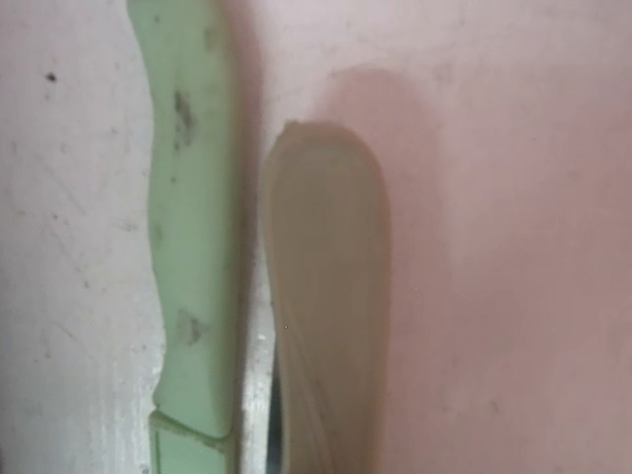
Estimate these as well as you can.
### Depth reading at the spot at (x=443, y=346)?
That's 9.3 cm.

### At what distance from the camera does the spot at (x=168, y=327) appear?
About 9.4 cm.

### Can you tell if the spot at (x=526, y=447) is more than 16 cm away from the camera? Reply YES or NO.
NO.

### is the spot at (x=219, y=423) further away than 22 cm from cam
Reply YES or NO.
NO.

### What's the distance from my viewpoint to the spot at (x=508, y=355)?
Around 9.1 cm.

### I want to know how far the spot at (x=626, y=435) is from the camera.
8.9 cm or so.

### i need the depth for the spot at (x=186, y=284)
I'd estimate 9.1 cm.

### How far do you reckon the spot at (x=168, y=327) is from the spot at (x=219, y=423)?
I get 2.3 cm.

